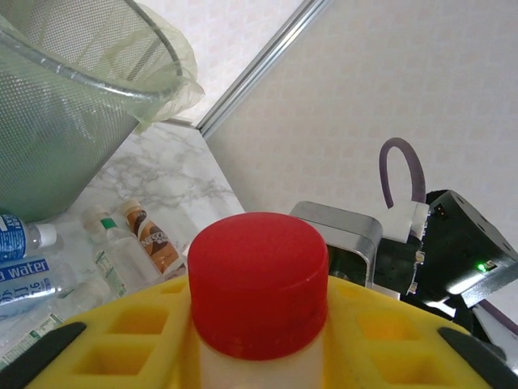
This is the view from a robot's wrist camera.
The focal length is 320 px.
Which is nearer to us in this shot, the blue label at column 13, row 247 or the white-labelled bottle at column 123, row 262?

The blue label

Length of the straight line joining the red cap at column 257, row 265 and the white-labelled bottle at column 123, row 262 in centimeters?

Approx. 44.3cm

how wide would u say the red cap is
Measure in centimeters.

Approx. 3.0cm

